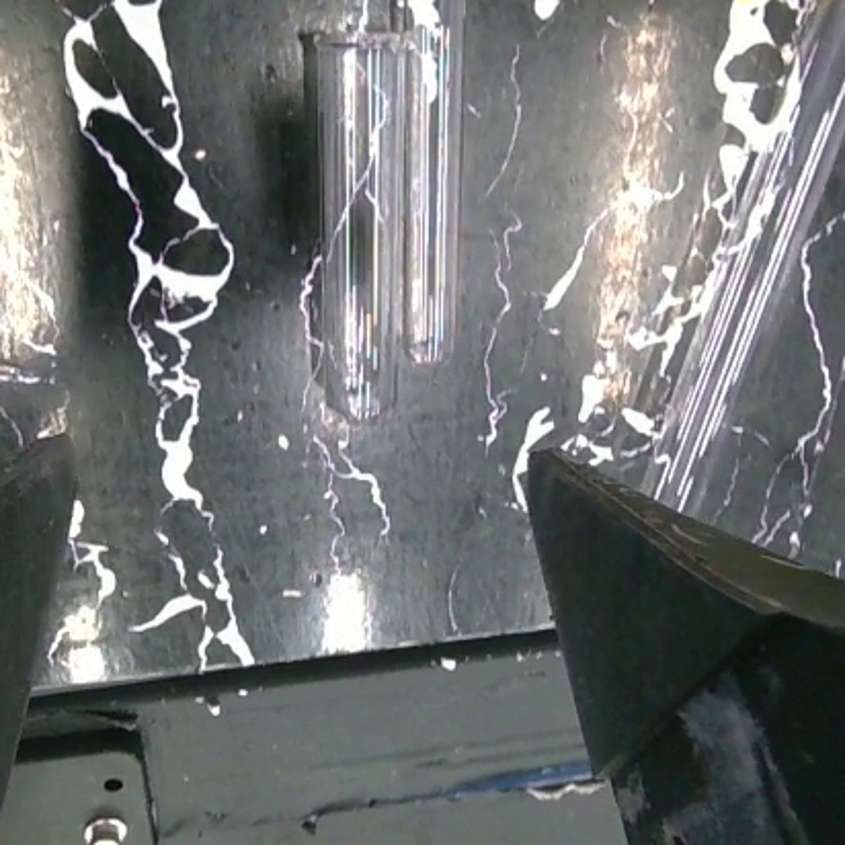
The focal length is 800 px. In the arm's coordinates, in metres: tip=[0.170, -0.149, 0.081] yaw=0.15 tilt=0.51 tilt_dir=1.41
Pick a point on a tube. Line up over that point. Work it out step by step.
Tube: at (359, 66)
Where the gripper would land: (261, 332)
Offset right in the image ≈ 0.024 m
Offset up in the image ≈ 0.068 m
Image right, in the arm's axes = (cos(yaw), sin(yaw)) = (cos(0.15), sin(0.15)) = (0.989, 0.149)
Image up, in the arm's axes = (-sin(yaw), cos(yaw)) = (-0.149, 0.989)
Move = offset right × image right + offset up × image up = 0.024 × (0.989, 0.149) + 0.068 × (-0.149, 0.989) = (0.014, 0.071) m
Goal = tip + move = (0.170, -0.149) + (0.014, 0.071) = (0.184, -0.078) m
Distance to move = √(0.014² + 0.071²) = 0.072 m
Lined up to begin with (within 0.02 m)? 0.072 ≥ 0.02, so no
